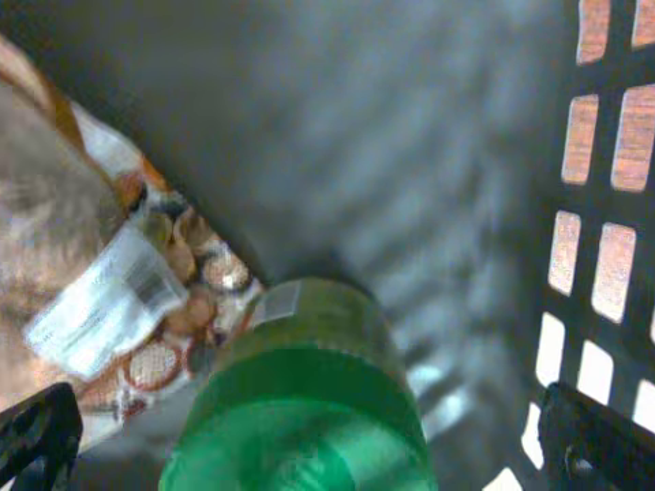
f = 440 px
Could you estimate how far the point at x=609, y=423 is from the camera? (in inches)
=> 2.9 in
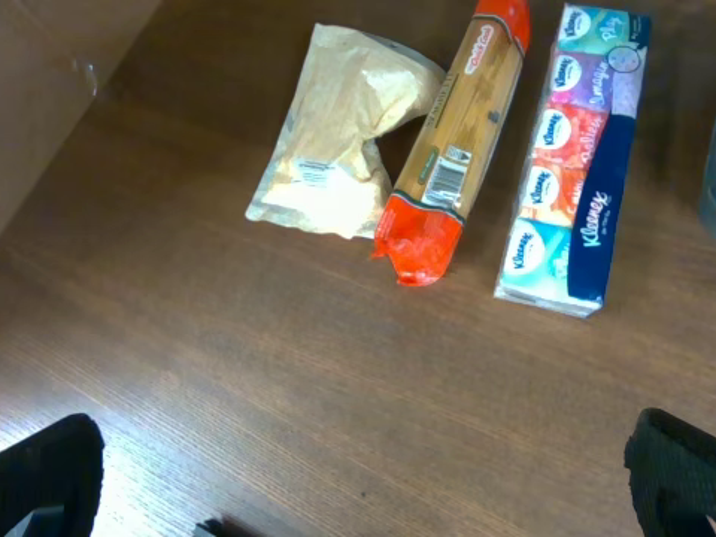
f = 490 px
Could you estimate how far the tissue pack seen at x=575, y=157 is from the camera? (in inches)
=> 14.4 in
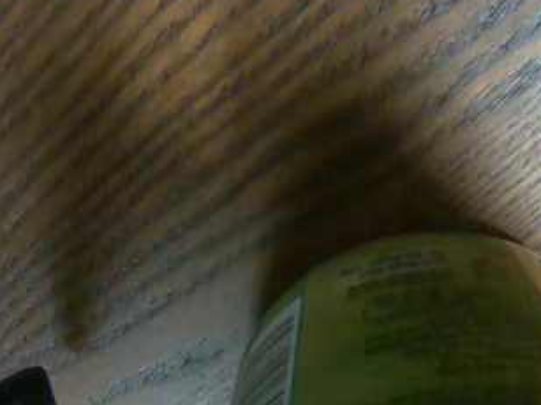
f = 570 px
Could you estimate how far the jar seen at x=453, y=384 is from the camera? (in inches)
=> 2.2 in
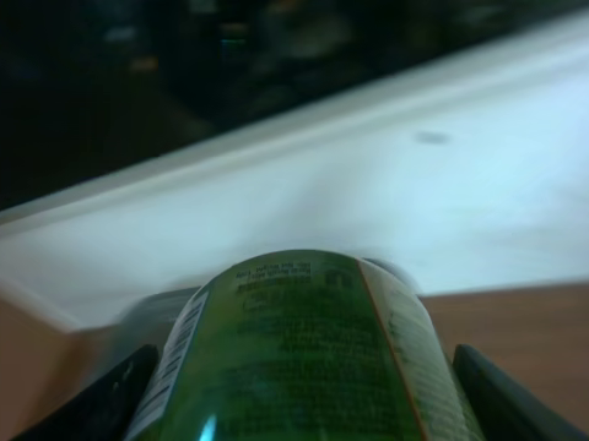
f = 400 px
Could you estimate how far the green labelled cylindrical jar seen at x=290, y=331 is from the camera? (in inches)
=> 2.7 in
